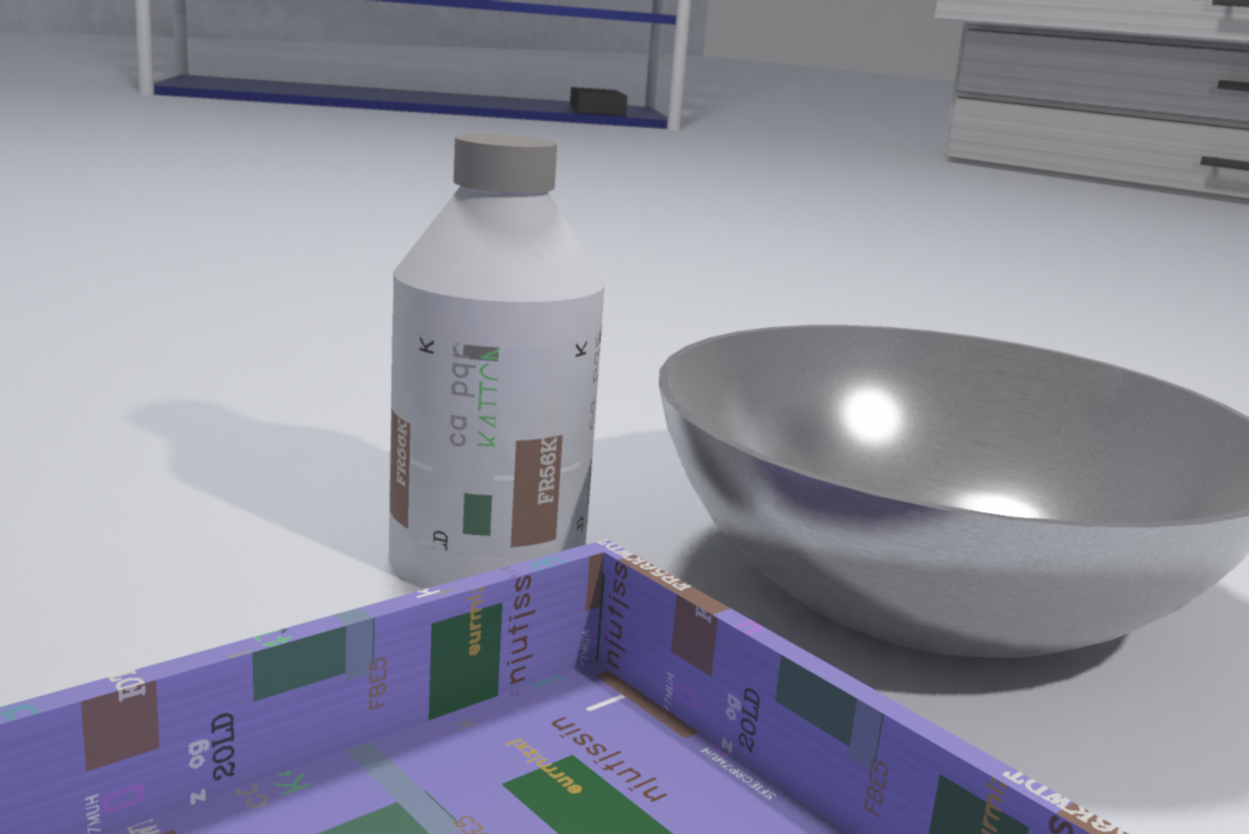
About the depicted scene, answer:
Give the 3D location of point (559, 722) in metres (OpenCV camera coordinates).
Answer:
(-0.016, 0.076, 0.305)

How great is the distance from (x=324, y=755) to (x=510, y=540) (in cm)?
9.9

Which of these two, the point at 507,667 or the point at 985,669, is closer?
the point at 507,667

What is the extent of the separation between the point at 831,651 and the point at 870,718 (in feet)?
0.313

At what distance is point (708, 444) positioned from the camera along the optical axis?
335 millimetres

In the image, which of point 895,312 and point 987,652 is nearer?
point 987,652

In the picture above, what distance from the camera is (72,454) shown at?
0.455 m

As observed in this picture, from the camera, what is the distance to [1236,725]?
0.335 m

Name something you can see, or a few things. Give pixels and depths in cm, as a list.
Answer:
- bottle (493, 372): 34.8 cm

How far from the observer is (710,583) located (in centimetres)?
39.3

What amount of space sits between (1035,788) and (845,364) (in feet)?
0.804

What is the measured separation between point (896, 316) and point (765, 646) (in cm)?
52.9

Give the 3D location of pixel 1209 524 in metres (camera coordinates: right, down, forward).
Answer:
(0.143, 0.026, 0.299)

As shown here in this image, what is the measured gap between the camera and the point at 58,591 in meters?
0.355

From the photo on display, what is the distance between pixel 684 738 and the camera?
0.993 feet

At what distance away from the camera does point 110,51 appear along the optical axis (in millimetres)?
2637

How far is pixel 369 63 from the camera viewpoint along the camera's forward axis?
292.2 cm

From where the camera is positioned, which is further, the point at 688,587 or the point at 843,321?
the point at 843,321
